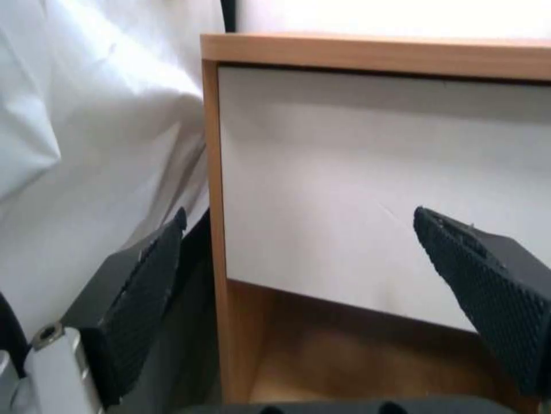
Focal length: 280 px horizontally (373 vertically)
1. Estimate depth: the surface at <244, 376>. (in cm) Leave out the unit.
37.8
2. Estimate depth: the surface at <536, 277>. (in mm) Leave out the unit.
74
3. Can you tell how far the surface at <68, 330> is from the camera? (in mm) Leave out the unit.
66
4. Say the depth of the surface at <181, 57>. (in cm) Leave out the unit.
28.5
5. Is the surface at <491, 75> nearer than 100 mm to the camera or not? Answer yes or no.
no
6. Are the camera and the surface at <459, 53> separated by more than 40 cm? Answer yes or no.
no
